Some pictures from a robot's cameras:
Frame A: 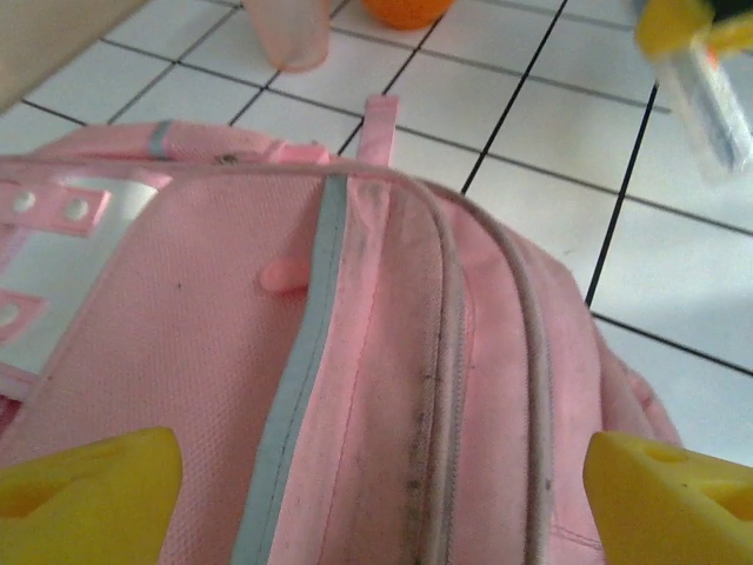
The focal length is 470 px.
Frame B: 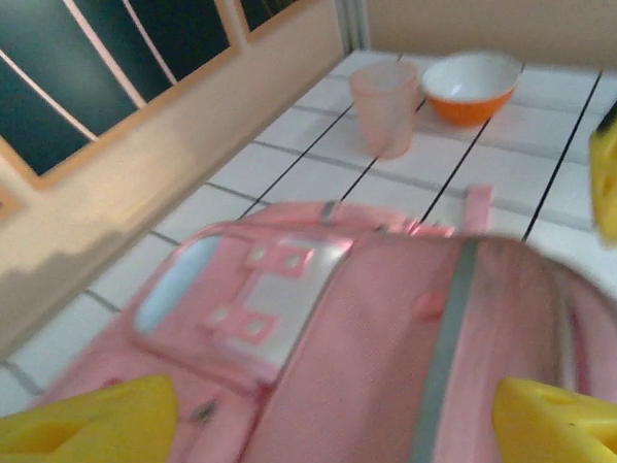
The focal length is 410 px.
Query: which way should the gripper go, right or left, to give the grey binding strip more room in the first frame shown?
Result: Right
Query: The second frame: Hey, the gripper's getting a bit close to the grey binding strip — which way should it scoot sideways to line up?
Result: Right
